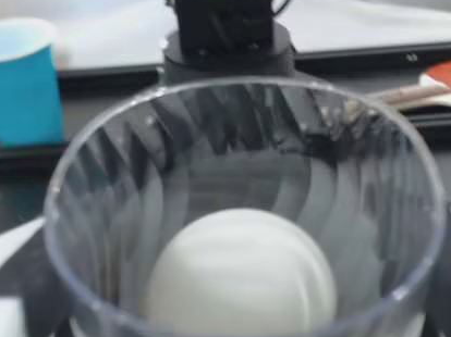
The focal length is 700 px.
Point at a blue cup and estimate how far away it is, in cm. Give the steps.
Pixel: (9, 79)
Endpoints: (1, 20), (11, 144)
Size in the image = √((11 - 1)² + (144 - 20)²) = 124 px
True size ≈ 11.8 cm
Depth = focal length · true size / size in the image = 700 · 11.8 / 124 = 66.6 cm
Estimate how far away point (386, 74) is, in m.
0.78
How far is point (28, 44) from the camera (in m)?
0.65
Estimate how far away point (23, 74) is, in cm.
61.8
